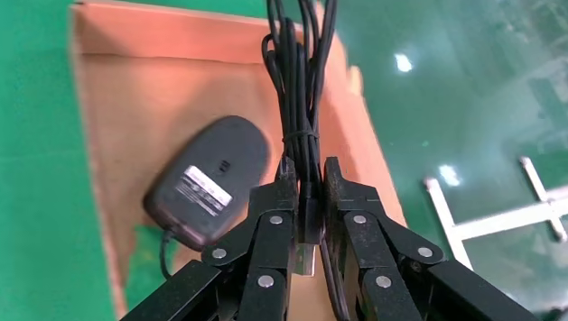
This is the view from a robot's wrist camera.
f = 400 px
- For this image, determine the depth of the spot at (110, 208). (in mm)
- 243 millimeters
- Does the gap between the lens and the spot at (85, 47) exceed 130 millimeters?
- yep
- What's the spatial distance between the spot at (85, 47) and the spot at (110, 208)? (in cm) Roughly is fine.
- 11 centimeters
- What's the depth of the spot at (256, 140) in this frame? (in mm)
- 298 millimeters
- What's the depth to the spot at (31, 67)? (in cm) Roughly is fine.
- 25 centimeters
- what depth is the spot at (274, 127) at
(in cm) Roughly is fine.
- 34 centimeters
